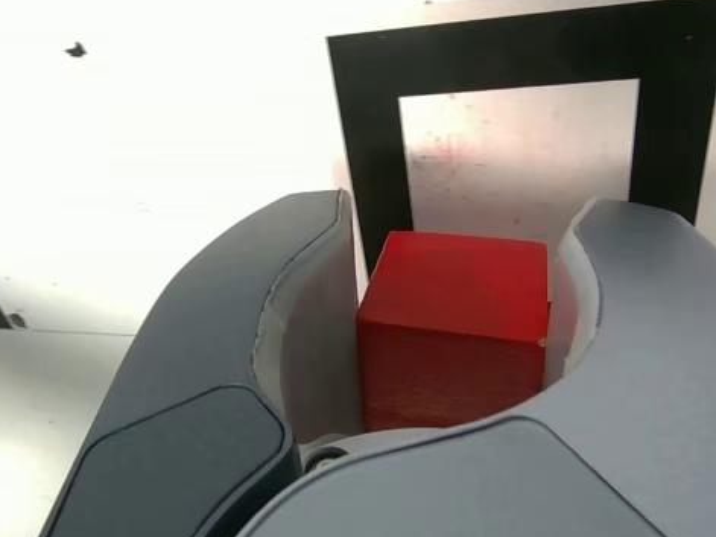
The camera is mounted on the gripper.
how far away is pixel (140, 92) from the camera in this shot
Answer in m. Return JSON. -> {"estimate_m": 0.181}
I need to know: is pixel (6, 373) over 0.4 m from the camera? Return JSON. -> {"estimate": false}
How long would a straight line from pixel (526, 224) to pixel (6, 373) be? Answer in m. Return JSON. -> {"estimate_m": 0.254}
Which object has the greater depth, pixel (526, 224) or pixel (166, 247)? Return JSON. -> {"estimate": "pixel (166, 247)"}
